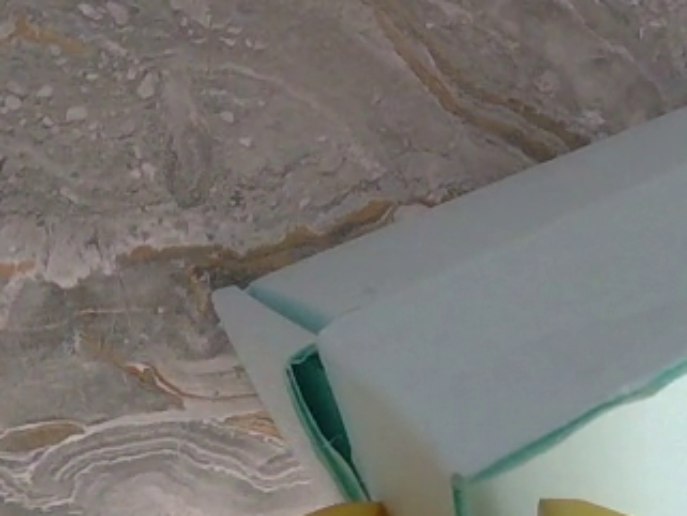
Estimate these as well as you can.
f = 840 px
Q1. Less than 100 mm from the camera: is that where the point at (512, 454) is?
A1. Yes

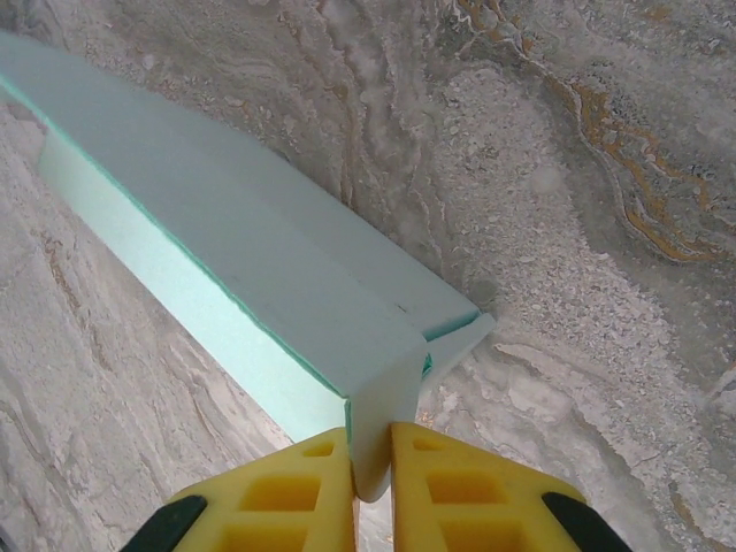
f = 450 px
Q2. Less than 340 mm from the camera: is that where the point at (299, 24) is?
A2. Yes

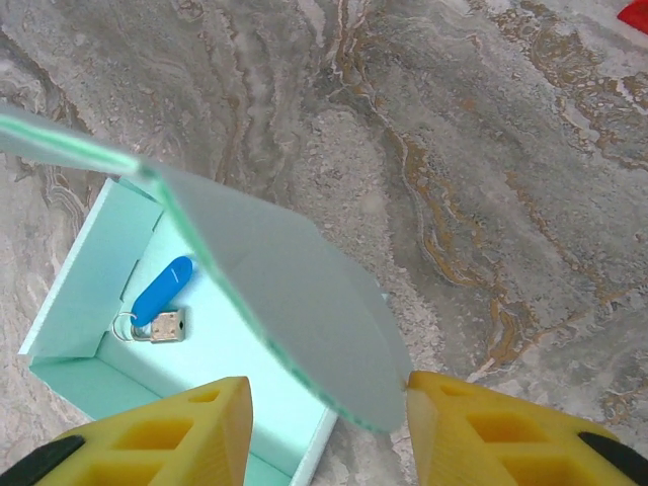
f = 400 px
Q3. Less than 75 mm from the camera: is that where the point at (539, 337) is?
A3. No

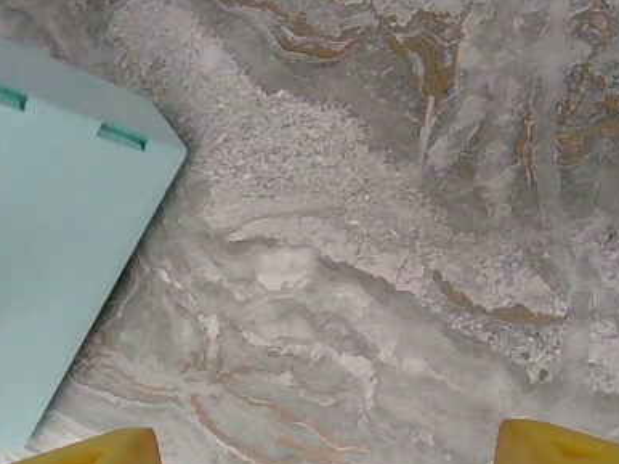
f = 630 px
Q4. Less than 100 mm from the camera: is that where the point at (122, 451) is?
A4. Yes

